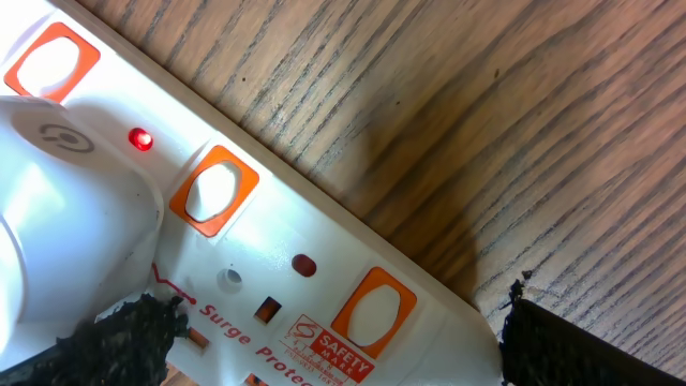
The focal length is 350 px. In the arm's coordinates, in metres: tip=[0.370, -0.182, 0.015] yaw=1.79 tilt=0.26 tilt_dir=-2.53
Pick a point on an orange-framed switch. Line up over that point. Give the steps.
Orange-framed switch: at (379, 283)
Going straight down, the gripper lands at: (339, 319)
Gap right in the image ≈ 0.011 m
Gap up in the image ≈ 0.009 m
Image right, in the arm's axes = (cos(yaw), sin(yaw)) = (cos(1.79), sin(1.79)) = (-0.217, 0.976)
Image up, in the arm's axes = (-sin(yaw), cos(yaw)) = (-0.976, -0.217)
Move = gap right × image right + gap up × image up = 0.011 × (-0.217, 0.976) + 0.009 × (-0.976, -0.217) = (-0.011, 0.009) m
Goal = tip + move = (0.370, -0.182) + (-0.011, 0.009) = (0.359, -0.173) m
Length of the move = √((-0.011)² + 0.009²) = 0.014 m
Lined up to begin with (within 0.02 m)? 0.014 < 0.02, so yes
